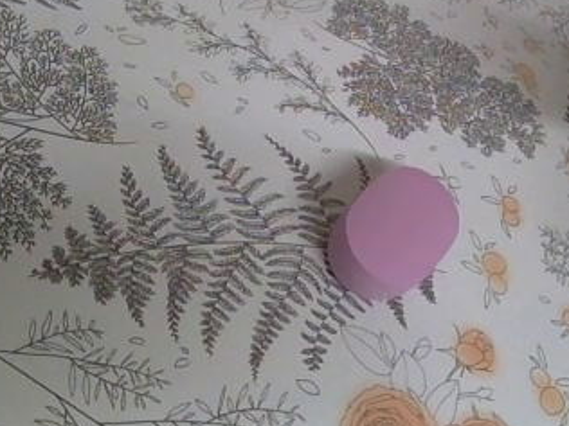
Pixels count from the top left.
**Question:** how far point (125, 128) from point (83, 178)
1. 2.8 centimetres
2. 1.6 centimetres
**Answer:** 1.

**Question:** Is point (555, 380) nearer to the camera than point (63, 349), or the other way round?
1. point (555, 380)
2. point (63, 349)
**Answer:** 2.

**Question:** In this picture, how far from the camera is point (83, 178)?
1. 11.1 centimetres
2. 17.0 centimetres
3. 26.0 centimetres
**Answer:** 3.

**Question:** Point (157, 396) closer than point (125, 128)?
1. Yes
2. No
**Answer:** 1.

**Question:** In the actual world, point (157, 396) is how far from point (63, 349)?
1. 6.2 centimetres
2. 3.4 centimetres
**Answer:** 2.

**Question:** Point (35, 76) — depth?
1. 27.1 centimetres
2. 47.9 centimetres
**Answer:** 1.

